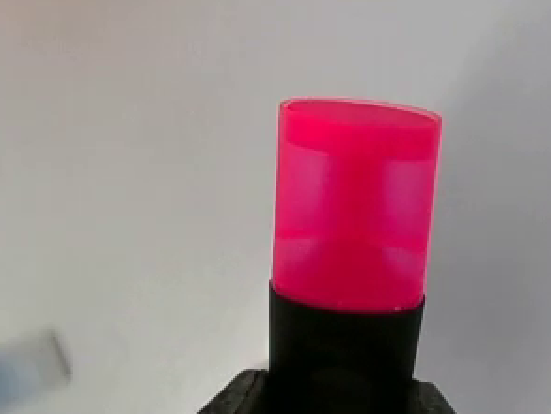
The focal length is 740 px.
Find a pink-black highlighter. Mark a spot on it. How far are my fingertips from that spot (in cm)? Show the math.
Where the fingertips would meet: pixel (336, 396), depth ≈ 14.9 cm
Pink-black highlighter: pixel (356, 183), depth ≈ 11.6 cm
Forward = object depth - fingertip depth = 11.6 - 14.9 = -3.3 cm
Right of the fingertips ≈ 0.4 cm
Down from the fingertips ≈ -3.7 cm
Distance = √(forward² + right² + down²) = √((-3.3)² + 0.4² + (-3.7)²) = 5.0 cm
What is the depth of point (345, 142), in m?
0.11
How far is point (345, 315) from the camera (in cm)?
12.5
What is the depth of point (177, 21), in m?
0.30
